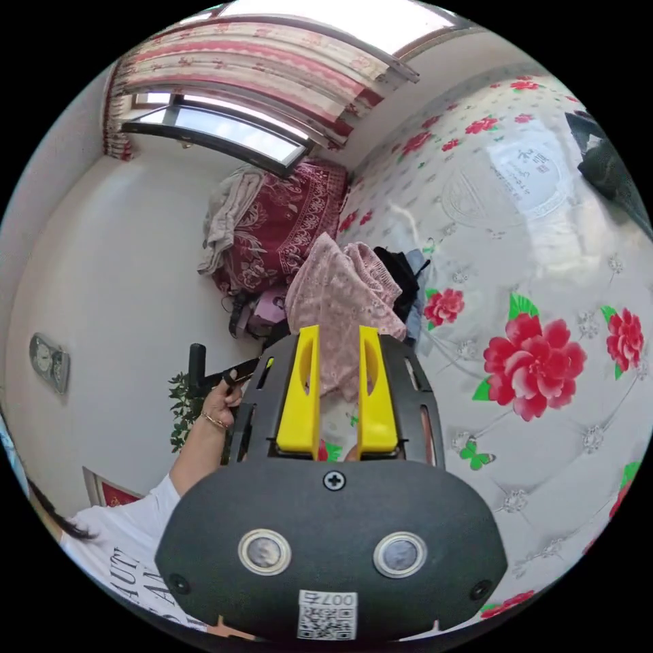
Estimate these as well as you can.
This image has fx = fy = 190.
the depth at the surface at (207, 323)?
(1) 101.3 centimeters
(2) 59.8 centimeters
(3) 290.4 centimeters
(4) 171.5 centimeters
(1)
Camera-to-surface at (246, 181) range?
(1) 22.7 centimeters
(2) 76.8 centimeters
(3) 41.7 centimeters
(4) 141.3 centimeters
(2)
Estimate the distance between the camera and the surface at (443, 391).
(1) 13.2 centimeters
(2) 4.0 centimeters
(3) 7.2 centimeters
(4) 23.9 centimeters
(4)
Compute the norm of the vector from the surface at (443, 391) to the surface at (246, 181).
(1) 119.8 centimeters
(2) 70.8 centimeters
(1)
Between the surface at (273, 188) and the surface at (490, 286), which is nearer the lens?
(1) the surface at (273, 188)
(2) the surface at (490, 286)
(2)
How much distance separates the camera from the surface at (451, 256)?
(1) 29.7 centimeters
(2) 55.2 centimeters
(1)
Work out how far the surface at (405, 298) is from the camera's viewpoint.
(1) 29.3 centimeters
(2) 55.3 centimeters
(1)
